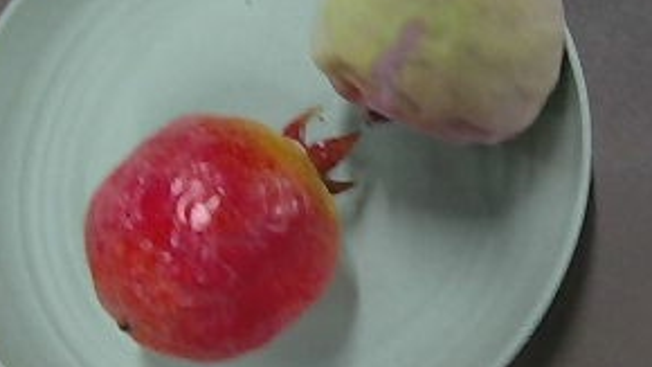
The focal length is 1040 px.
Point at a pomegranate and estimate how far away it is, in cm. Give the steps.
Location: (210, 235)
Opposite edges: (86, 235), (340, 235)
Size in the image = 340 - 86 = 254 px
True size: about 7.9 cm
Distance = focal length * true size / size in the image = 1040 * 7.9 / 254 = 32.3 cm
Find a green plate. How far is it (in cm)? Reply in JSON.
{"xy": [176, 5], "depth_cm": 40.3}
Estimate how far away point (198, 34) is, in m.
0.400
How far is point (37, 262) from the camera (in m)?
0.382
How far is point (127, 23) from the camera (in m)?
0.402
